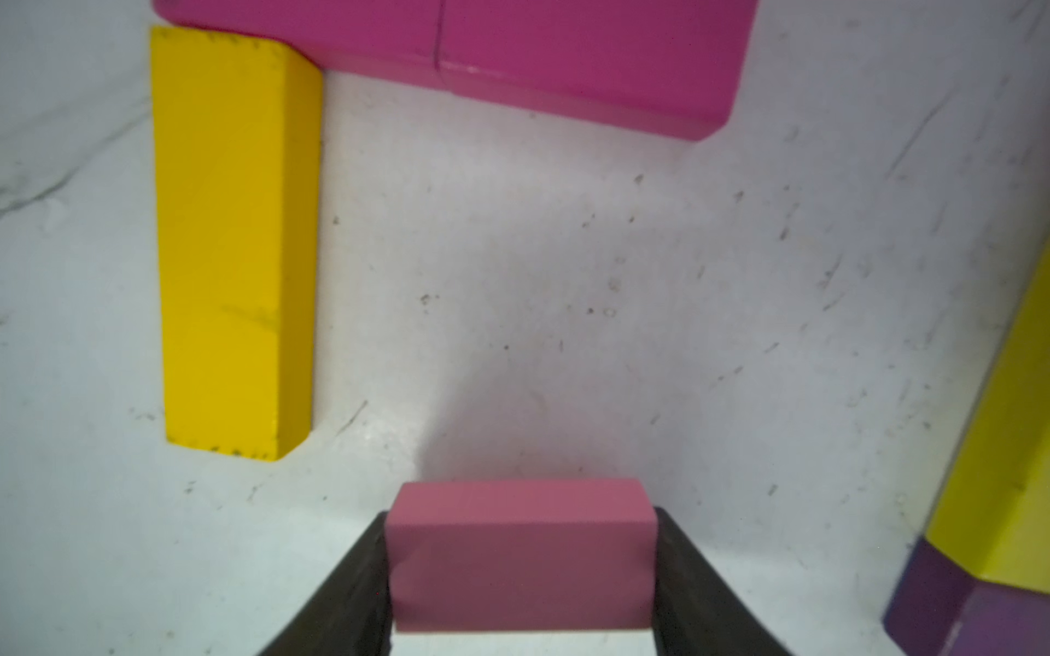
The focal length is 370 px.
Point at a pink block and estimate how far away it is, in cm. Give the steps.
Position in the image: (508, 554)
Endpoints: (389, 556), (655, 554)
Apparent span = √((655 − 389)² + (556 − 554)²) = 266 px
Real span ≈ 6.0 cm
Distance from the camera = focal length × real span ÷ apparent span = 370 × 6.0 ÷ 266 = 8.3 cm
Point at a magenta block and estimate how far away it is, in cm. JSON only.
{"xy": [369, 37], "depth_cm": 7.7}
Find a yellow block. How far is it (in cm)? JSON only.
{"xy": [235, 87], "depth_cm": 8.0}
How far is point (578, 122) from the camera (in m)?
0.09
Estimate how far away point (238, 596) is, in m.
0.12
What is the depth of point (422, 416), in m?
0.11
